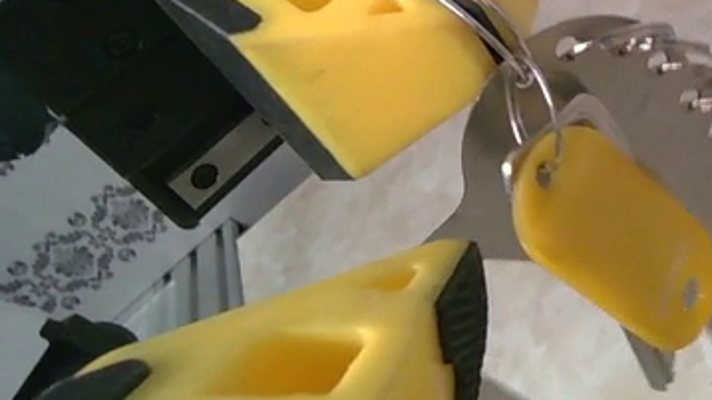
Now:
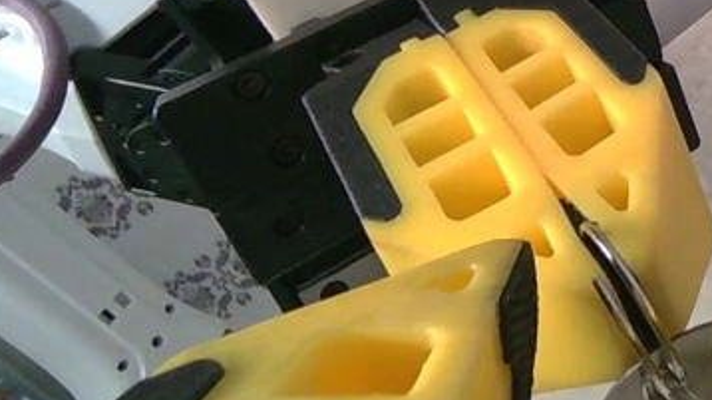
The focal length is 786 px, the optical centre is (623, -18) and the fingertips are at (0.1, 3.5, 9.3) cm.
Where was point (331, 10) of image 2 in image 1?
out of view
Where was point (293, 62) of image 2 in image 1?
out of view
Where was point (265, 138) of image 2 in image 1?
[94, 34]
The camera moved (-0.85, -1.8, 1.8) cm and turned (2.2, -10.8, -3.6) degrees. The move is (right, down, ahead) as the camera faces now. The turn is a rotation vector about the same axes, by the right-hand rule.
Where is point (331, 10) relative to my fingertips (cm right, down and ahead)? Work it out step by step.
In image 1: out of view, so can't triangulate
Estimated depth ~ 16.3 cm
Right of the camera = (x - centre x) * depth / focal length = (331 - 623) * 16.3 / 786 = -6.1 cm
Down from the camera = (y - centre y) * depth / focal length = (10 - (-18)) * 16.3 / 786 = 0.6 cm
Offset = (right, down, depth) - fingertips = (-6.1, 0.6, 16.3) - (0.1, 3.5, 9.3) = (-6.2, -2.9, 7.0) cm
Between the fingers? no
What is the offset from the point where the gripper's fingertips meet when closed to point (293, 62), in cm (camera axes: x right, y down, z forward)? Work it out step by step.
In image 1: out of view, so can't triangulate
Estimated depth ~ 14.9 cm
Right of the camera = (x - centre x) * depth / focal length = (293 - 623) * 14.9 / 786 = -6.3 cm
Down from the camera = (y - centre y) * depth / focal length = (62 - (-18)) * 14.9 / 786 = 1.5 cm
Offset = (right, down, depth) - fingertips = (-6.3, 1.5, 14.9) - (0.1, 3.5, 9.3) = (-6.4, -2.0, 5.6) cm
Between the fingers? no
